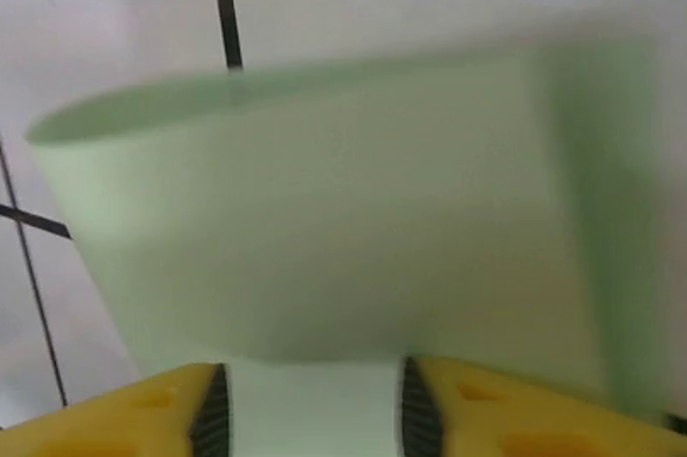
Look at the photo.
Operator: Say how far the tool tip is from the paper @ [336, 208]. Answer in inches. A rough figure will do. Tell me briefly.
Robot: 1 in in a straight line.
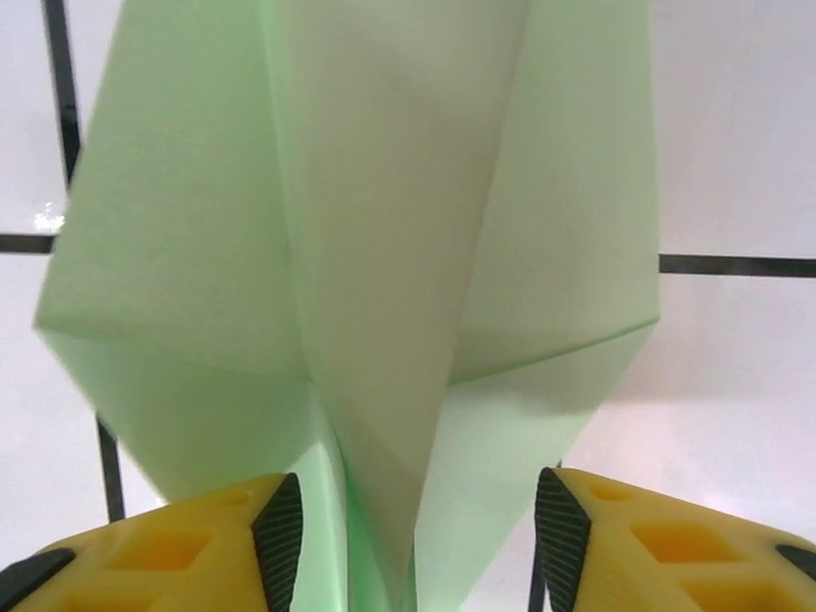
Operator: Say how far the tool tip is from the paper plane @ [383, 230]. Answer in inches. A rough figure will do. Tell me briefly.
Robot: 2 in in a straight line.
